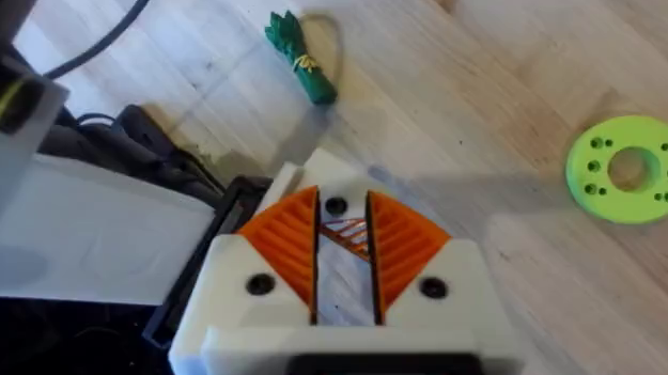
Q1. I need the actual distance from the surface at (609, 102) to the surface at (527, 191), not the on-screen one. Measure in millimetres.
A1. 102 mm.

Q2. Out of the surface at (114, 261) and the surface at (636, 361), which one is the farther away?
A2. The surface at (636, 361).

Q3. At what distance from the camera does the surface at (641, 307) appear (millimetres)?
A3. 331 mm.

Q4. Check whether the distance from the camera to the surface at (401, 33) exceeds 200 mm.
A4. Yes.

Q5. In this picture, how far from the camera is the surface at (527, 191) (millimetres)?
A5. 347 mm.

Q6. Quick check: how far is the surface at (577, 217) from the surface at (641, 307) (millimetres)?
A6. 91 mm.

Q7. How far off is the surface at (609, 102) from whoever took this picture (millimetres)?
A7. 332 mm.

